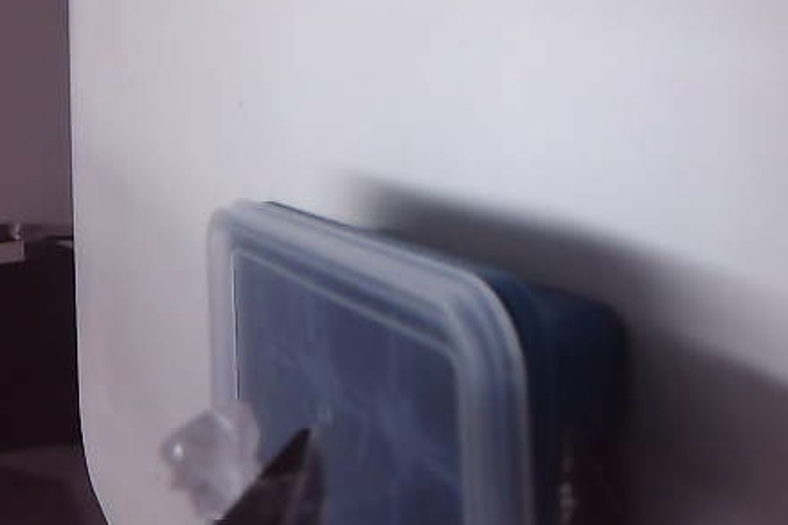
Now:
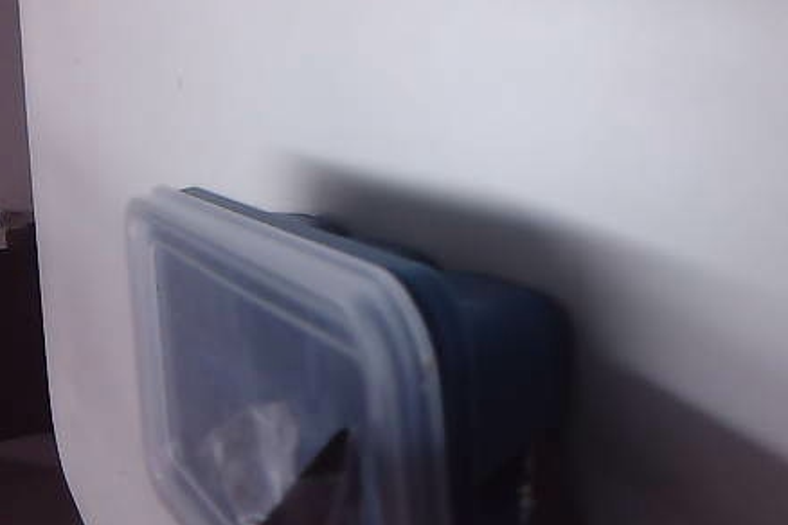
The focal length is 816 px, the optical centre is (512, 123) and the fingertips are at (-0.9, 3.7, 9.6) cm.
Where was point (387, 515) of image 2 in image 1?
[476, 498]
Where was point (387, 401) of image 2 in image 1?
[479, 390]
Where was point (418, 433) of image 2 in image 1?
[506, 421]
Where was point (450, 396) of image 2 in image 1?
[534, 389]
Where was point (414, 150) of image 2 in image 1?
[476, 173]
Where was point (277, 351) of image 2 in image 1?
[360, 347]
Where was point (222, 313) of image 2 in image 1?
[303, 313]
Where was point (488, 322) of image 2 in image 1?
[560, 326]
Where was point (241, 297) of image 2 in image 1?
[327, 299]
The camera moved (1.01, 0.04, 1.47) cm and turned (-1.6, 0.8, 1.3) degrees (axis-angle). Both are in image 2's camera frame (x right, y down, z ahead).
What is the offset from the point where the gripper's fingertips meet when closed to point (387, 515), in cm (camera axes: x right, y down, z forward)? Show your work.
Match in image 1: (476, 498)
Lens distortion: small
With the camera's turn undone = (476, 498) rotated by (1.6, -0.8, -1.3) degrees = (473, 472)
Shift in x = 473 − 387 = 86 px
Pixels from centre = 473 − 512 = -39 px
Depth = (focal length × move right − pixels from centre × move ahead) ÷ shift = (816 × 1.01 − (-39) × 1.47) ÷ 86 = (824.16 − (-57.33)) ÷ 86 = 881.49 ÷ 86 = 10.2 cm
Right of the camera = (x − centre x) × depth ÷ focal length = (387 − 512) × 10.2 ÷ 816 = -1.6 cm
Down from the camera = (y − centre y) × depth ÷ focal length = (515 − 123) × 10.2 ÷ 816 = 4.9 cm
From the fingertips = (right, down, depth) − fingertips = (-1.6, 4.9, 10.2) − (-0.9, 3.7, 9.6) = (-0.7, 1.2, 0.6) cm
Between the fingers? maybe
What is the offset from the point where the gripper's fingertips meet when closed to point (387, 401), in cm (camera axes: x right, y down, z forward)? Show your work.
Match in image 1: (479, 390)
Lens distortion: small
With the camera's turn undone = (479, 390) rotated by (1.6, -0.8, -1.3) degrees = (474, 366)
Shift in x = 474 − 387 = 87 px
Pixels from centre = 474 − 512 = -38 px
Depth = (focal length × move right − pixels from centre × move ahead) ÷ shift = (816 × 1.01 − (-38) × 1.47) ÷ 87 = (824.16 − (-55.86)) ÷ 87 = 880.02 ÷ 87 = 10.1 cm
Right of the camera = (x − centre x) × depth ÷ focal length = (387 − 512) × 10.1 ÷ 816 = -1.5 cm
Down from the camera = (y − centre y) × depth ÷ focal length = (401 − 123) × 10.1 ÷ 816 = 3.4 cm
From the fingertips = (right, down, depth) − fingertips = (-1.5, 3.4, 10.1) − (-0.9, 3.7, 9.6) = (-0.6, -0.3, 0.5) cm
Between the fingers? maybe
